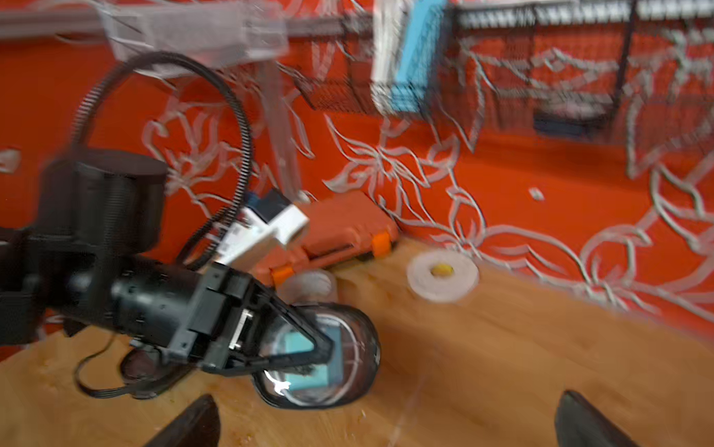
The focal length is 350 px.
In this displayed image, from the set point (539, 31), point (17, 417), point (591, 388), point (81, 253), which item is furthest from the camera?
point (17, 417)

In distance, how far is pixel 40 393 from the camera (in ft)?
1.712

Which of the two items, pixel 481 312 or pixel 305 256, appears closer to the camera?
pixel 481 312

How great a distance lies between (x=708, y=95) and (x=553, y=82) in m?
0.175

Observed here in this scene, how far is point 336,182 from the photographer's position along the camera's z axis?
34.34 inches

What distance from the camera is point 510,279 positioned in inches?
23.23

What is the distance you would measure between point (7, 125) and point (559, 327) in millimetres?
871

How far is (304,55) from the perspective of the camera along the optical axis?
2.465 ft

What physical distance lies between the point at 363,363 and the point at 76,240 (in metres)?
0.227

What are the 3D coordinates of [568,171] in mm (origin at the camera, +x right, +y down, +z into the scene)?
(331, -75, 506)

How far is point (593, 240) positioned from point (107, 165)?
0.616 m

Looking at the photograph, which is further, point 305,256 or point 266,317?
point 305,256

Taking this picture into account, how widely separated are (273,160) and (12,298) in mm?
719

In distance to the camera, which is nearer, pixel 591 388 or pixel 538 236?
pixel 591 388

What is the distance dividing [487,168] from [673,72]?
27.2 cm

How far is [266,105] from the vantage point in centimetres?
87.7

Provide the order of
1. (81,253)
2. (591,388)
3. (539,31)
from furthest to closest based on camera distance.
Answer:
(539,31)
(591,388)
(81,253)

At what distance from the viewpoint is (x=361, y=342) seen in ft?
0.988

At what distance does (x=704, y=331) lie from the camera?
453mm

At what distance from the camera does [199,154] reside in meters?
0.794

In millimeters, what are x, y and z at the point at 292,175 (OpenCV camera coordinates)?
(-171, -125, 965)

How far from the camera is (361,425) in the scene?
41.5 centimetres

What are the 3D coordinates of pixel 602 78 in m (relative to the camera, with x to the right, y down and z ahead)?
(0.330, -0.181, 0.428)
